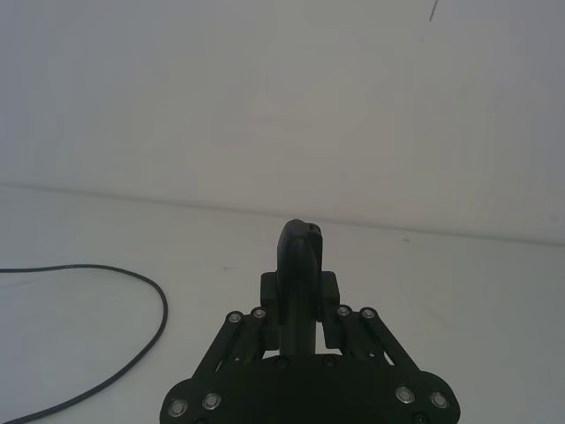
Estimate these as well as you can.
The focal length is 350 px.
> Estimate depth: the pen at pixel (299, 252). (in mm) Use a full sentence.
Measured from the camera, the pen at pixel (299, 252) is 149 mm away.
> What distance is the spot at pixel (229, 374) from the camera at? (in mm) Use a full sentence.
The spot at pixel (229, 374) appears at a camera distance of 105 mm.
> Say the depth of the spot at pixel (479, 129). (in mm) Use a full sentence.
The distance between the camera and the spot at pixel (479, 129) comes out to 474 mm.
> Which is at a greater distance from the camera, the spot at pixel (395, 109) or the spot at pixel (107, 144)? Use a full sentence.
Of the two, the spot at pixel (395, 109) and the spot at pixel (107, 144), the farther is the spot at pixel (107, 144).
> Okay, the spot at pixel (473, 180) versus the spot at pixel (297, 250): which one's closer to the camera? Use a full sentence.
From the camera's viewpoint, the closer of the spot at pixel (473, 180) and the spot at pixel (297, 250) is the spot at pixel (297, 250).
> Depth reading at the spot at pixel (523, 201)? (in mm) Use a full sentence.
Relative to the camera, the spot at pixel (523, 201) sits at a depth of 508 mm.
